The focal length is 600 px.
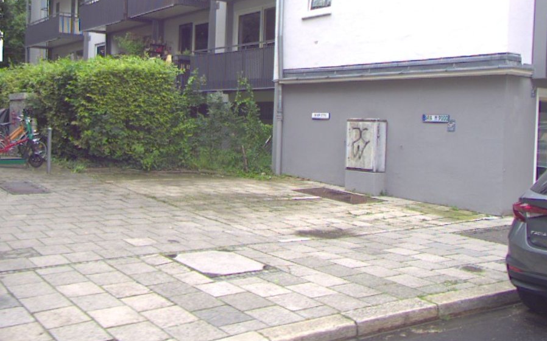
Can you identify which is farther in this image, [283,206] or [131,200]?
[283,206]

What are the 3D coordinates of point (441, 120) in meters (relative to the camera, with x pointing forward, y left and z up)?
(11.20, -2.91, 0.87)

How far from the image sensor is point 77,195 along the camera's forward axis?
30.3ft

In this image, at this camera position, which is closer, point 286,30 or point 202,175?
point 202,175

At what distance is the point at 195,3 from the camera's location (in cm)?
1924

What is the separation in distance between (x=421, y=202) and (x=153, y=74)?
594cm

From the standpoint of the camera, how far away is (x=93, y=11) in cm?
2294

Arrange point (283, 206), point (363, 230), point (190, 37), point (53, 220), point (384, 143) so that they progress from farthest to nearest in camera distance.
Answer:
1. point (190, 37)
2. point (384, 143)
3. point (283, 206)
4. point (363, 230)
5. point (53, 220)

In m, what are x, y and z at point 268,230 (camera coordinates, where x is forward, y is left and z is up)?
(7.93, 0.09, -0.74)

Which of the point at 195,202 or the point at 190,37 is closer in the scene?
the point at 195,202

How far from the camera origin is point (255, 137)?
48.7 ft

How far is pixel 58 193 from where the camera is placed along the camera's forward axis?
9.18m

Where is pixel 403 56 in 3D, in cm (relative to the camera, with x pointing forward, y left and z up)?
(1171, -238, 207)

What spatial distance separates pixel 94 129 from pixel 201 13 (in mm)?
8804

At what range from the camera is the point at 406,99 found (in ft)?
38.5

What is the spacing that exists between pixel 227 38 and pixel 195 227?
40.0 feet

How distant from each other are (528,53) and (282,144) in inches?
217

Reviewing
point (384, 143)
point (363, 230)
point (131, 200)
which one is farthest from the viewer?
point (384, 143)

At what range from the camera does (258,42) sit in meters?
17.8

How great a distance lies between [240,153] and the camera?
14.4m

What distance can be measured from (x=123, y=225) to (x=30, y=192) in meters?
2.66

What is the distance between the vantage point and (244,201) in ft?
32.4

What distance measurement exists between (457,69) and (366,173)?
100 inches
